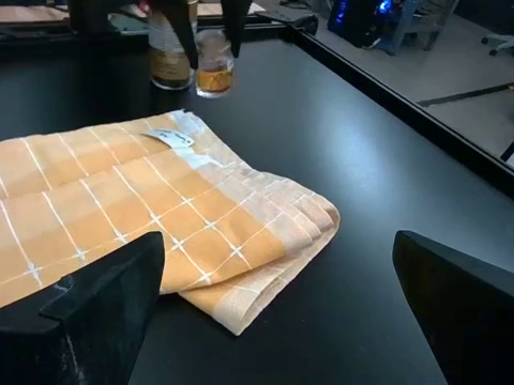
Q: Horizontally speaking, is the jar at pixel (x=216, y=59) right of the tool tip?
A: Nope
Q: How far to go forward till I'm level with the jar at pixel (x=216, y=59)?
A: About 27.9 cm.
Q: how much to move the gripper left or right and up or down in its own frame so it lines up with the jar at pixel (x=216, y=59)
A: 4.7 cm to the left, then 5.5 cm up.
